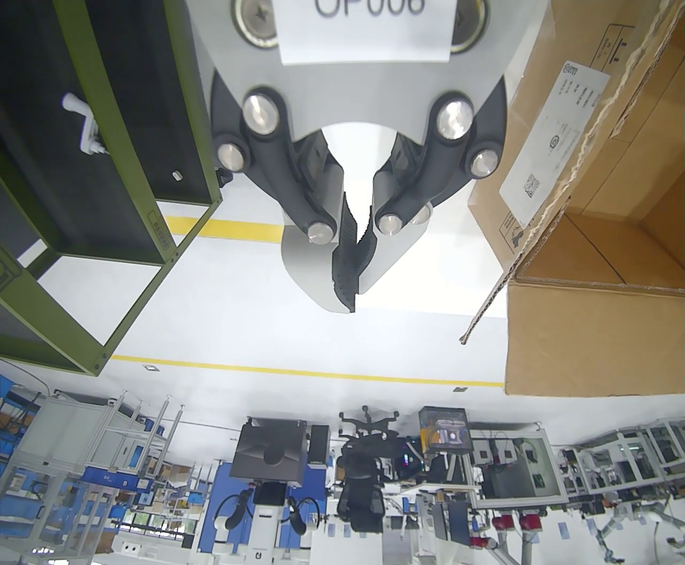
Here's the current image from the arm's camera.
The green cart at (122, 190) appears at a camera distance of 0.564 m.
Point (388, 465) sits 3.561 m from the camera.
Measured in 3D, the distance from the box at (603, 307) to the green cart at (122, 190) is 0.902 m.
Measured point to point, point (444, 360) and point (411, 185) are 2.138 m apart.
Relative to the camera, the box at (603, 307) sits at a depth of 0.270 m.
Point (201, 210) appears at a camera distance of 1.110 m.
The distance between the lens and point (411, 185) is 0.077 m.
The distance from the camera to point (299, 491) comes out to 3.546 m.
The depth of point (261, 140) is 0.062 m.
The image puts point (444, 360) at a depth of 2.006 m.
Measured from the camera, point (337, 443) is 3.769 m away.
